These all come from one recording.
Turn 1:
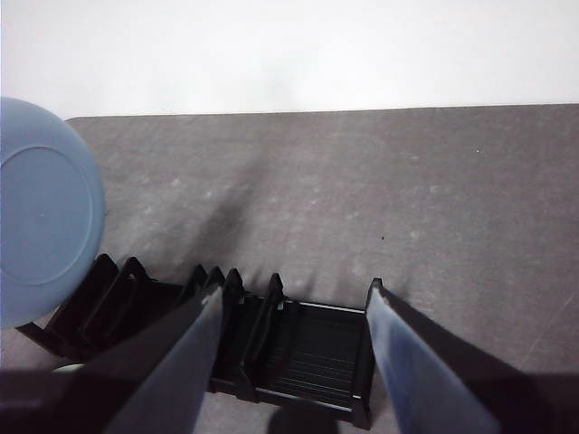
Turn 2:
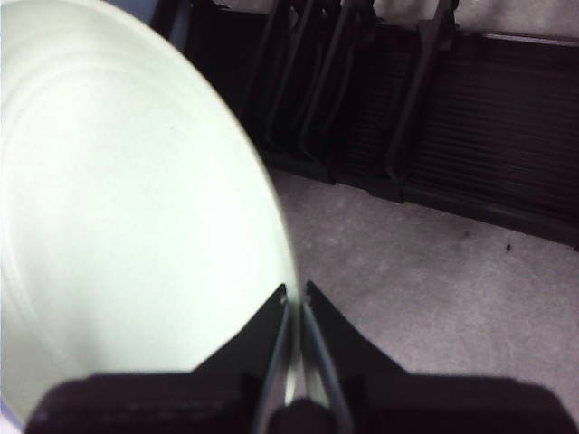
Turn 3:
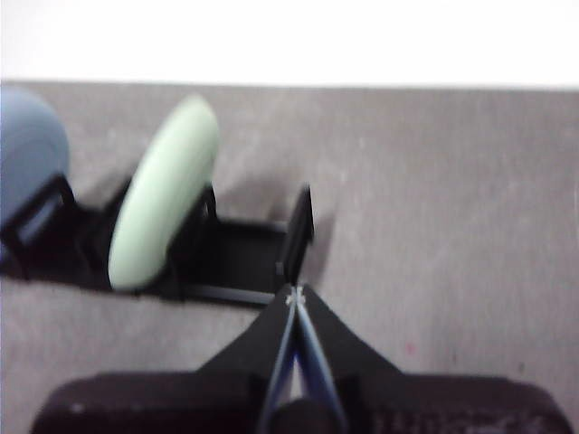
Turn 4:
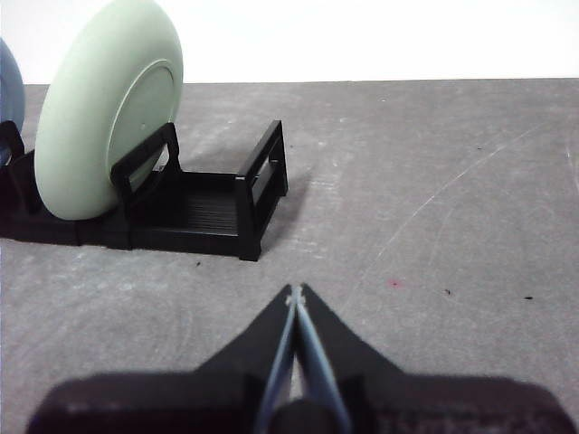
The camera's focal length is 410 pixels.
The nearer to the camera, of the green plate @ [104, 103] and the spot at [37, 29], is the green plate @ [104, 103].
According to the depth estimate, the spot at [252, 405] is 2.5 inches from the camera.
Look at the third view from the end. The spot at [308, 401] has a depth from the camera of 2.6 inches.
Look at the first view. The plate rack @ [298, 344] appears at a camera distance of 17.7 inches.
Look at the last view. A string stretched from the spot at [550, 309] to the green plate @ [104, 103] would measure 13.1 inches.
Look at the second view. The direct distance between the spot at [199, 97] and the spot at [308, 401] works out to 3.7 inches.
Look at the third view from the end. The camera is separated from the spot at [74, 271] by 7.4 inches.
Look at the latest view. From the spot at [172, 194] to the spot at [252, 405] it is 15.2 inches.
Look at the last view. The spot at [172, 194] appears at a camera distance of 16.8 inches.
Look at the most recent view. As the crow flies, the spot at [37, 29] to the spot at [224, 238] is 30.3 inches.
